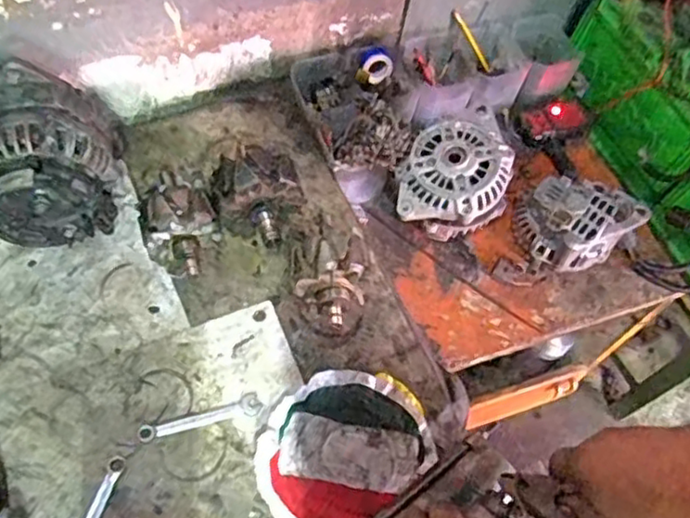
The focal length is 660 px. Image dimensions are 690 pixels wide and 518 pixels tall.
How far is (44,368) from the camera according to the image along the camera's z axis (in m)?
0.71

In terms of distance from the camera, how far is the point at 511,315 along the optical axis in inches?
34.73

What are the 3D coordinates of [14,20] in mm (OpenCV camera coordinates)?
(-361, -260, 723)

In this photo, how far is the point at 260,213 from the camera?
0.77 m

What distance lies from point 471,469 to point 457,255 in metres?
0.36

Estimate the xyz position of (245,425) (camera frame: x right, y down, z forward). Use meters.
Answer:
(-0.106, 0.176, 0.701)

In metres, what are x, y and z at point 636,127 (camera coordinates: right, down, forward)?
(0.461, -0.207, 1.046)

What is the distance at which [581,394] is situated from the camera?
1.36m

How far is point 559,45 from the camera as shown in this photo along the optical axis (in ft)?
3.51

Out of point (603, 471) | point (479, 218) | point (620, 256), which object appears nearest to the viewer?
point (603, 471)

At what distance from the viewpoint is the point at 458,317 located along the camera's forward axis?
2.867ft

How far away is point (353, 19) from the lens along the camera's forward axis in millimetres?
954

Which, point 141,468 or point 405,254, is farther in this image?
point 405,254

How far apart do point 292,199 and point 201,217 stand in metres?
0.10

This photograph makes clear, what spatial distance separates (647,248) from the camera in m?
0.95

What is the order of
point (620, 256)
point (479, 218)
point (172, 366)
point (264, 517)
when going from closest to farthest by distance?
point (264, 517), point (172, 366), point (479, 218), point (620, 256)

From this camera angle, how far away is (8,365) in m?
0.70

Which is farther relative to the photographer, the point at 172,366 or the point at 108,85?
the point at 108,85

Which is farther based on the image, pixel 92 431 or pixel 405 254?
pixel 405 254

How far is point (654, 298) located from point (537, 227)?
0.19 m

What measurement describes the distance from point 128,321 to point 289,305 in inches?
7.16

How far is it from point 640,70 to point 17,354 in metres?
0.95

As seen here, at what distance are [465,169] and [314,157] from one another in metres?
0.20
